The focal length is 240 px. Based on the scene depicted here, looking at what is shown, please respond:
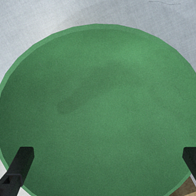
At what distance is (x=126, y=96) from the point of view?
19.4 cm

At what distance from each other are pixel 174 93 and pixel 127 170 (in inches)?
3.17

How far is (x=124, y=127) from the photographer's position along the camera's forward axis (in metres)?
0.204

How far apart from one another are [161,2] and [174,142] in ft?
0.355

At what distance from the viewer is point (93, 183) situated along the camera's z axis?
0.683ft

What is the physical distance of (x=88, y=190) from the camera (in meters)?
0.205

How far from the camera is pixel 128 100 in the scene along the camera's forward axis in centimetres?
19.5

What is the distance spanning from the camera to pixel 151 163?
0.663 feet

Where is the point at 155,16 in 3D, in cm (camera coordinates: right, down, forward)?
(4.2, -6.1, 17.5)

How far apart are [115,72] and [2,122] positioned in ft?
0.298

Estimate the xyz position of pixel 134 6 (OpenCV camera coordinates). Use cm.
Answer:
(2.7, -6.7, 17.3)

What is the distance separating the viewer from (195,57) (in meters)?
0.186

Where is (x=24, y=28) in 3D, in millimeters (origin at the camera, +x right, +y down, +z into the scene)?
(-55, -52, 178)

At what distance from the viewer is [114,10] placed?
0.174 m

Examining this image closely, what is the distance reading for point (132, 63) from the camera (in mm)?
178

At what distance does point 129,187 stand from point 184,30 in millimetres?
136

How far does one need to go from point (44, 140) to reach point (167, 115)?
0.104m
